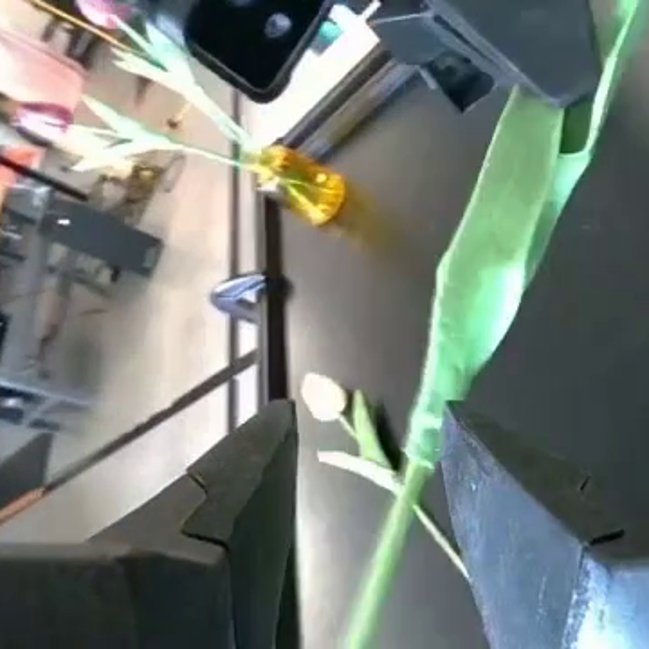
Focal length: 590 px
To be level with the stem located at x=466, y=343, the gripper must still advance 1.7 centimeters.
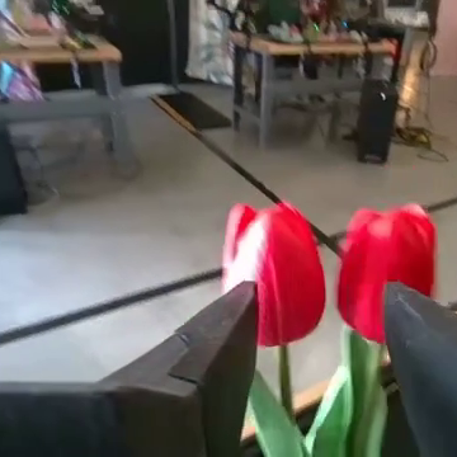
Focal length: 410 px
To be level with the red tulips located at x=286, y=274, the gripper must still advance 2.6 centimeters.
